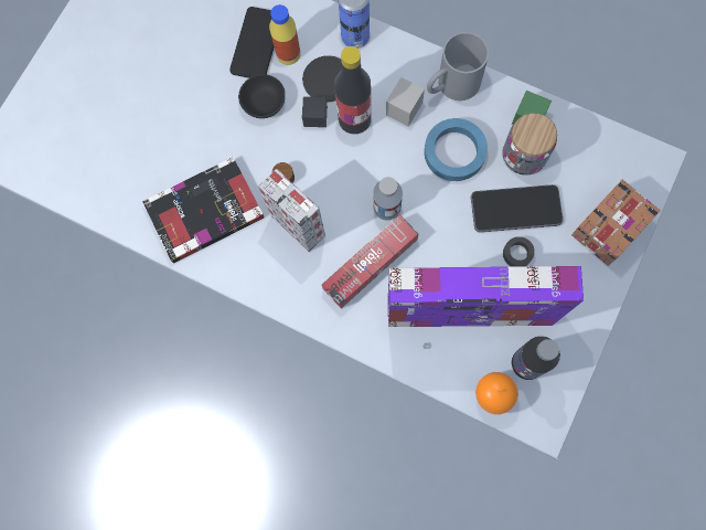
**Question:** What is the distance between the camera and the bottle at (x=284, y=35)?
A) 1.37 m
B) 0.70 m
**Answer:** A

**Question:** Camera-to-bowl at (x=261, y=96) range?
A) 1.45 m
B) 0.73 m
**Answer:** A

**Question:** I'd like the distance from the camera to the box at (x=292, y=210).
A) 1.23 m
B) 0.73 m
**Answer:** A

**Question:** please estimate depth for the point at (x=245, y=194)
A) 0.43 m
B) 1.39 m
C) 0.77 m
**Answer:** B

